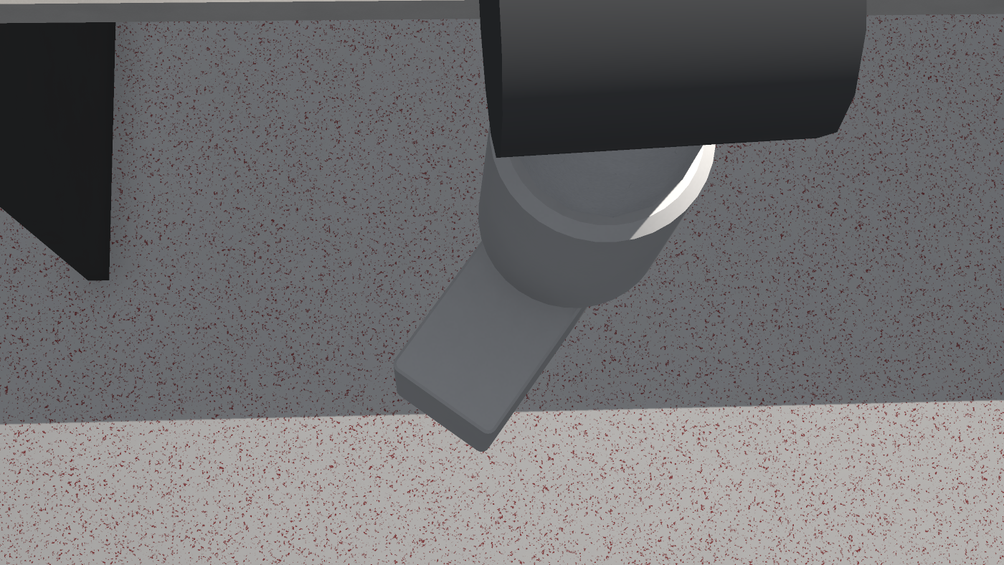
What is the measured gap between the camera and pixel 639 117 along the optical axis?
0.23 meters

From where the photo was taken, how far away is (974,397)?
1.39 meters

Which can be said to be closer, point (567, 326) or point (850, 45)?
point (850, 45)

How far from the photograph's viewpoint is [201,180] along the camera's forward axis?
54.82 inches

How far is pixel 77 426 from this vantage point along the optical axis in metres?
1.34

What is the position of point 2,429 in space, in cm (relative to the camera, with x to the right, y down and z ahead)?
(-47.0, 13.8, 133.6)

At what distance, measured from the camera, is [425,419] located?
1.36 m

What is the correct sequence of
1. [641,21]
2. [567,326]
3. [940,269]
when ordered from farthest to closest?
[940,269]
[567,326]
[641,21]

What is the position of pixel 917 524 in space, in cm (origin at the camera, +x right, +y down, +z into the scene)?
(39.9, 23.2, 136.0)

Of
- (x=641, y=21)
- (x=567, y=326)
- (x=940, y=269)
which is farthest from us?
(x=940, y=269)

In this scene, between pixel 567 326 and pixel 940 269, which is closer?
pixel 567 326

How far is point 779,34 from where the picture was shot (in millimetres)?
223

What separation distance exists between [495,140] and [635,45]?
38 mm

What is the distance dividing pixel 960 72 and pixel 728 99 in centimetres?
131.1

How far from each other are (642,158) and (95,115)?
1.14m

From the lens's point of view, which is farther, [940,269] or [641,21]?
[940,269]

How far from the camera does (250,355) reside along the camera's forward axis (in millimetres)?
1361

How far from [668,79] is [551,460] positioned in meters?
1.15

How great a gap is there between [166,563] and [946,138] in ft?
2.87

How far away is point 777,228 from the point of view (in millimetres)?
1412

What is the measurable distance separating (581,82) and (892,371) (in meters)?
1.23

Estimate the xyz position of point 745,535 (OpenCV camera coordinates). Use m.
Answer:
(0.232, 0.241, 1.350)

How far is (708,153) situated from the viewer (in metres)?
0.32
